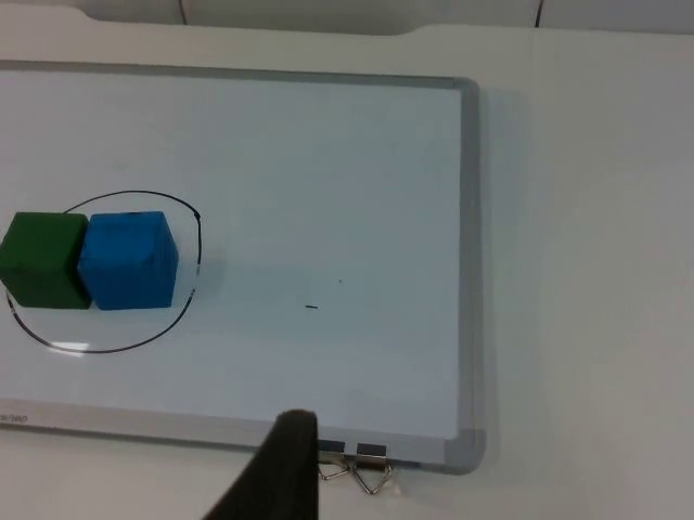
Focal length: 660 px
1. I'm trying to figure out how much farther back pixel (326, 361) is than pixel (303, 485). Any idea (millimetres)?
346
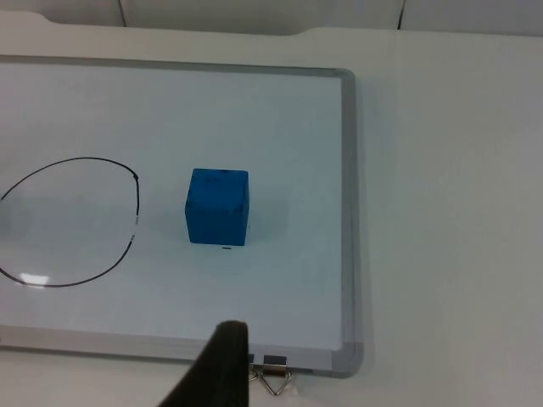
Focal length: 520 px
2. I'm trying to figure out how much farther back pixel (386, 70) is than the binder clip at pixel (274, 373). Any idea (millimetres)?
244
